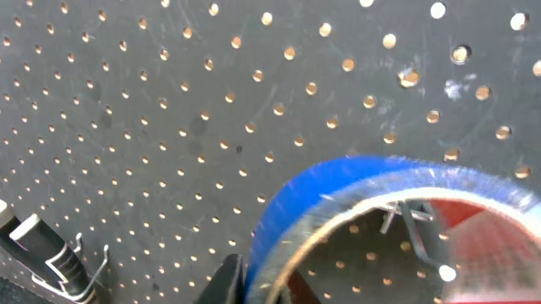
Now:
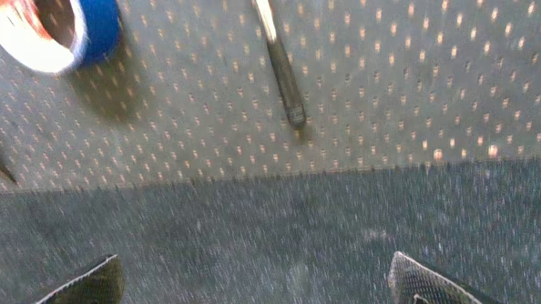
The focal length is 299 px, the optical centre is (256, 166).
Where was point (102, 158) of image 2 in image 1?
out of view
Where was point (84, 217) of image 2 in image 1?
out of view
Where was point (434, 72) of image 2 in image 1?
out of view
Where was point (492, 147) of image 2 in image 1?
out of view
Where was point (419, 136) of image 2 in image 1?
out of view
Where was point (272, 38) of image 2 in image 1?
out of view
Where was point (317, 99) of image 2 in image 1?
out of view
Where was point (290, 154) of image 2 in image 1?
out of view
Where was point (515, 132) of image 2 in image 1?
out of view
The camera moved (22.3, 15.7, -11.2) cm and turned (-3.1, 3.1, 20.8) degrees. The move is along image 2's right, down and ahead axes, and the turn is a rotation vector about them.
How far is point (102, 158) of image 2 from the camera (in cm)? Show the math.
Match in image 1: out of view, so can't triangulate
Depth by eye ≈ 36.4 cm
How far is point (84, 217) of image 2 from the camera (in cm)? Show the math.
Match in image 1: out of view, so can't triangulate
Depth by eye ≈ 34.3 cm
